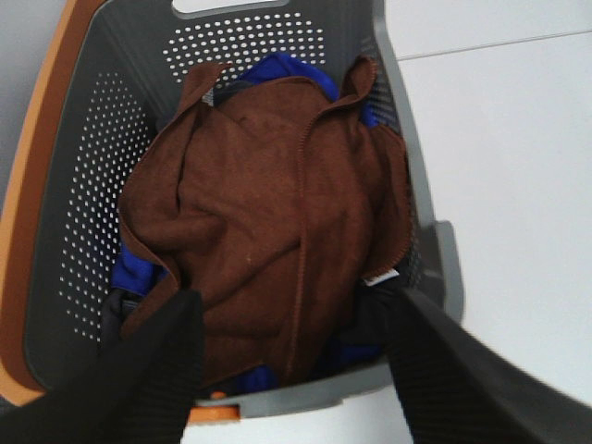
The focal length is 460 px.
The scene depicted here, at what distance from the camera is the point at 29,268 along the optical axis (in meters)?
0.298

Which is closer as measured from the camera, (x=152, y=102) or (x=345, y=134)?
(x=345, y=134)

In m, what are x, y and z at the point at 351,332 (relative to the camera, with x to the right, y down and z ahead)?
(0.043, 0.099, 0.345)

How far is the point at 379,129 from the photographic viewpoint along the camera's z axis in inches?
15.11

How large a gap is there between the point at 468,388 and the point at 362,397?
344 mm

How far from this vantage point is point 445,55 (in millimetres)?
565

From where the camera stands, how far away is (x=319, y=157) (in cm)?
37.5

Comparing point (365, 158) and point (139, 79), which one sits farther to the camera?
point (139, 79)

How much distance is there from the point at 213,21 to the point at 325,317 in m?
0.316

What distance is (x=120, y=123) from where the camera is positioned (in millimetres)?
446

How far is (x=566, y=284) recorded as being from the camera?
0.414 metres

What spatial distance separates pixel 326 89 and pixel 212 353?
0.287 m

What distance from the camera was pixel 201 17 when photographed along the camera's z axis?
0.457 metres

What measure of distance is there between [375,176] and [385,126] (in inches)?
1.61

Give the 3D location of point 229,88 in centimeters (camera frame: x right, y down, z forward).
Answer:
(-7.2, -12.7, 51.0)

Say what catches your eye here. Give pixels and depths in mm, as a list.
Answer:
- towel (268, 223): 337 mm
- blue cloth (278, 70): 503 mm

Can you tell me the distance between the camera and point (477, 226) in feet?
1.479
